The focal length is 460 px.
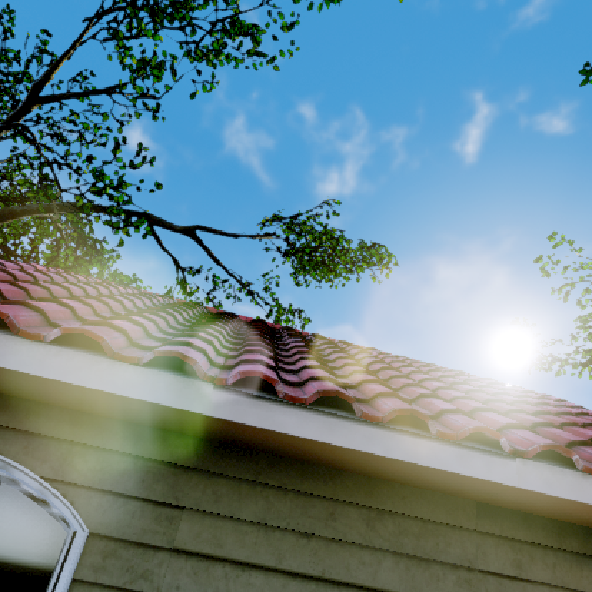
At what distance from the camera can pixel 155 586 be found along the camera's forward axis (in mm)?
2434

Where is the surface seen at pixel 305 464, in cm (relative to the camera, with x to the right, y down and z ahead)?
(6, 118, 305)

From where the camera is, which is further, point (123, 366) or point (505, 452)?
point (505, 452)

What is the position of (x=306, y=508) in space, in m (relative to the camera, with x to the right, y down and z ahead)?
(0.07, 1.42, 2.87)

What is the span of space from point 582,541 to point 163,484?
3014 mm

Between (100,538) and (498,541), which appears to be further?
(498,541)

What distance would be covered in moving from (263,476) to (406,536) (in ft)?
3.44

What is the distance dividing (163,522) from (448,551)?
1894mm

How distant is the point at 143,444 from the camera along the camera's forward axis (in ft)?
9.48

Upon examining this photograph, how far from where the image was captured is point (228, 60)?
11333 mm

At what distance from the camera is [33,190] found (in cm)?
1676

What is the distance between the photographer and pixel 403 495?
3.06m

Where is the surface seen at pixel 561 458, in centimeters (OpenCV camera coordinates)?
(193, 120, 322)

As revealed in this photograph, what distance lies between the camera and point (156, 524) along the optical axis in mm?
2633

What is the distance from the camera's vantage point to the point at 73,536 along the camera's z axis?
2496 mm

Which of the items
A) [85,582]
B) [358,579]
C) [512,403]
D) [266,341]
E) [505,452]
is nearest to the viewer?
[85,582]

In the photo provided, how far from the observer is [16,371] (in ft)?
8.32

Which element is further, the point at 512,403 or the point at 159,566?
the point at 512,403

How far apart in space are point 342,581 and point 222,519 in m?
0.85

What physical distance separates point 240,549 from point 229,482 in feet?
1.38

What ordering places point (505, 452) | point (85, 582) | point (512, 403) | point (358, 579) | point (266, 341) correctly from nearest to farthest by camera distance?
point (85, 582)
point (358, 579)
point (505, 452)
point (266, 341)
point (512, 403)

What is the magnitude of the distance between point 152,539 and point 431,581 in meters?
1.80

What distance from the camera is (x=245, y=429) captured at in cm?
271
